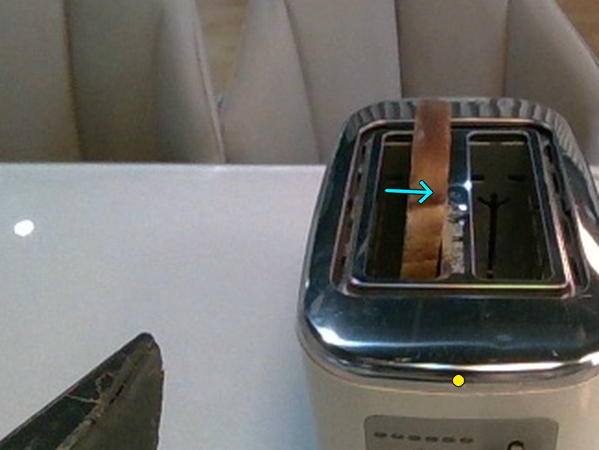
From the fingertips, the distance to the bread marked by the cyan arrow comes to 26.6 centimetres.
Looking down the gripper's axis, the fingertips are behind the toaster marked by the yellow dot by 15.1 centimetres.
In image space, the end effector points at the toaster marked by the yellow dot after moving down.
